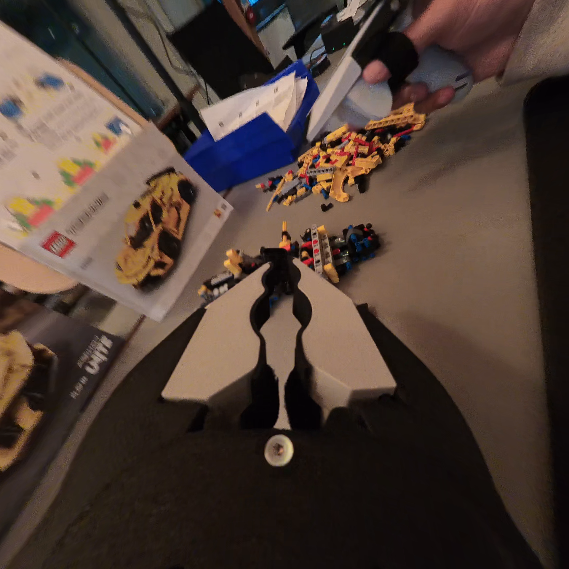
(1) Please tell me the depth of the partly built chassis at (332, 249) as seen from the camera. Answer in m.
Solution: 0.268
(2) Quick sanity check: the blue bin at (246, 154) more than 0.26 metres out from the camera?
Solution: Yes.
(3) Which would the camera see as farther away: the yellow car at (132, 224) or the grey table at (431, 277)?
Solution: yellow car
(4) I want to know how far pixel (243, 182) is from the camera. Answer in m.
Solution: 0.556
